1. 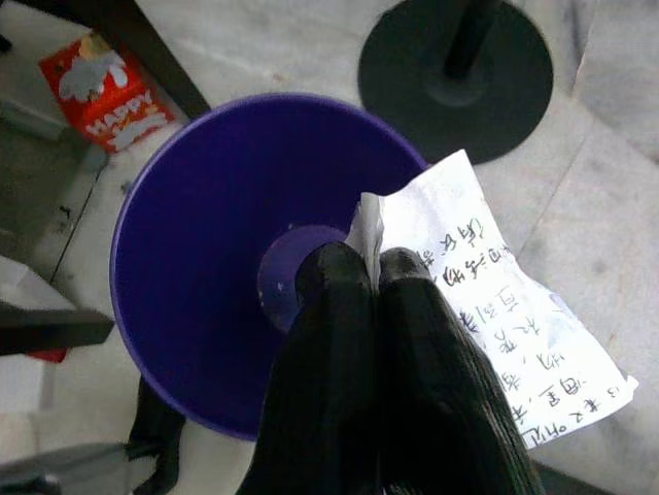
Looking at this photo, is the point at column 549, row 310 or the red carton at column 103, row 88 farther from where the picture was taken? The red carton at column 103, row 88 is further.
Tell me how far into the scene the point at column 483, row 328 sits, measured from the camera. 4.4 inches from the camera.
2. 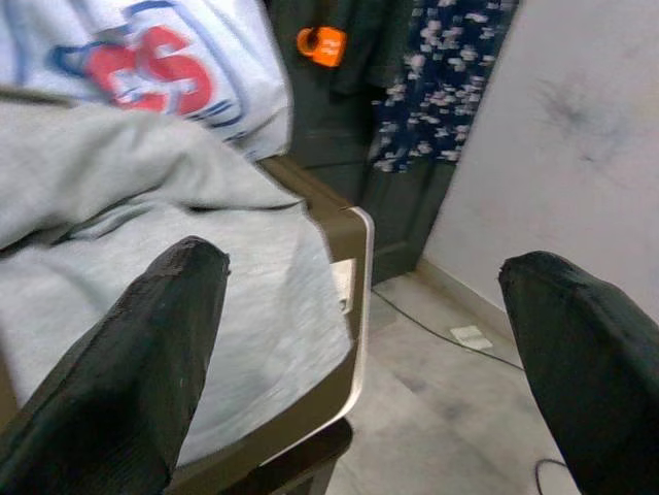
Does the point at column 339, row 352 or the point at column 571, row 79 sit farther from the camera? Probably the point at column 571, row 79.
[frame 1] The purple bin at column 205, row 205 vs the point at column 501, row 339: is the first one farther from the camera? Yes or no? yes
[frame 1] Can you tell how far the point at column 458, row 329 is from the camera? I'd say 2.6 inches.
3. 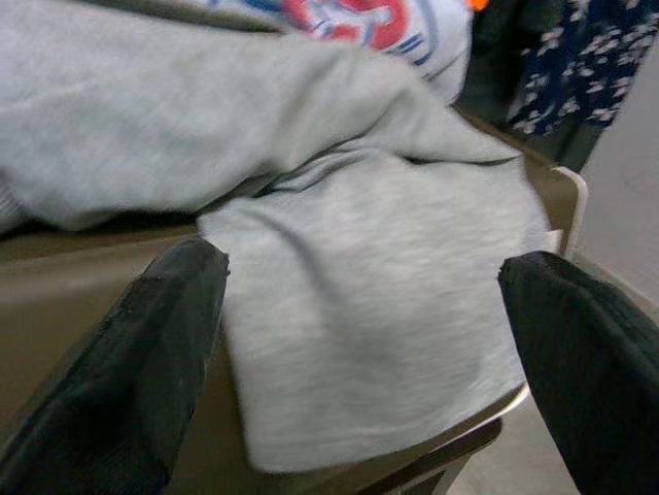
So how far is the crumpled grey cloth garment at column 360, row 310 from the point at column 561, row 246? My estimate is 7.4 inches.
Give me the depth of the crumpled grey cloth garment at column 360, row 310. The crumpled grey cloth garment at column 360, row 310 sits about 7.4 inches away.
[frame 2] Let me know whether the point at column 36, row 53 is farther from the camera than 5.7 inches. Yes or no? yes
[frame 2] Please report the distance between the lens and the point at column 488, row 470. That's 35.7 inches.
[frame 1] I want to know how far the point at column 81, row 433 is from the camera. It's about 23.1 inches away.
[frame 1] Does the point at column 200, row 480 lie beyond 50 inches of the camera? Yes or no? no
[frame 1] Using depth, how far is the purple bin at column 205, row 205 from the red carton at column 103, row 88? About 10.8 inches apart.
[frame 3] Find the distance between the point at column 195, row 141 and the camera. Its depth is about 6.1 inches.
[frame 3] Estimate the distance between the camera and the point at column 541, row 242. It's 8.8 inches away.
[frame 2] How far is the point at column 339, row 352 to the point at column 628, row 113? About 41.3 inches.
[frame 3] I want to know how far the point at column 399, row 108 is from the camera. That's 8.0 inches.
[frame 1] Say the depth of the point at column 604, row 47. It's about 23.9 inches away.
